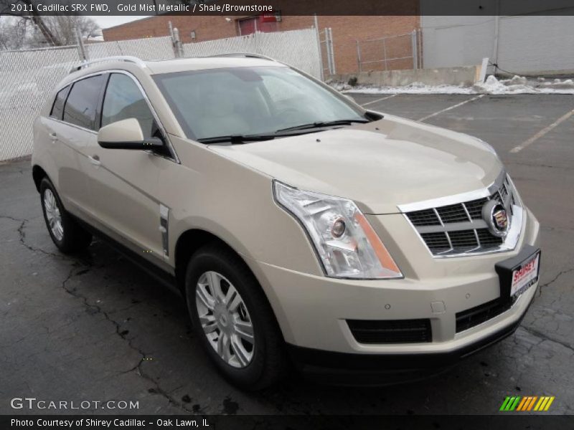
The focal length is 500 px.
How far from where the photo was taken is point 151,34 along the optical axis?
37.9 meters

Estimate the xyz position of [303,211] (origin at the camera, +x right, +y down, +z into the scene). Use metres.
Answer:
(0.07, -0.02, 2.22)

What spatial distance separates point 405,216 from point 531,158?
19.5 ft

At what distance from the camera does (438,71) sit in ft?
52.8

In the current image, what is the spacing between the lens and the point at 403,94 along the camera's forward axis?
16.0m

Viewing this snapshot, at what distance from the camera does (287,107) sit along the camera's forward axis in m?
3.47

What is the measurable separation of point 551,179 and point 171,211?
5170mm

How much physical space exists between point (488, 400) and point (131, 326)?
90.2 inches

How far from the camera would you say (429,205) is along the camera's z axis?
88.3 inches

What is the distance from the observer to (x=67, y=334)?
3426mm

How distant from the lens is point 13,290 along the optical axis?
419cm

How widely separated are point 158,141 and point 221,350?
1242 millimetres

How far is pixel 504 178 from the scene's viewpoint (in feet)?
9.16

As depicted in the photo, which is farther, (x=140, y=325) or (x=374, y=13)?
(x=374, y=13)

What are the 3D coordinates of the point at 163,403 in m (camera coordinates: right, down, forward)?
(-0.66, 1.00, 2.67)

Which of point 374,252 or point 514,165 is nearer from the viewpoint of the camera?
point 374,252

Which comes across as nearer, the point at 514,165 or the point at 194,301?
the point at 194,301

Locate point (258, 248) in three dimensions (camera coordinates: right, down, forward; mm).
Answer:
(-127, 150, 2262)

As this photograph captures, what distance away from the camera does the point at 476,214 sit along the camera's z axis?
7.75 feet

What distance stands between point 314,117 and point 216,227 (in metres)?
1.34

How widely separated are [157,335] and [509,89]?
13.7 meters

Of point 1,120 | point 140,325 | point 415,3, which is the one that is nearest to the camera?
point 140,325

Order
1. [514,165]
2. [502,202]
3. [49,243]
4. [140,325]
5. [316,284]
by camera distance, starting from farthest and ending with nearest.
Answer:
[514,165], [49,243], [140,325], [502,202], [316,284]
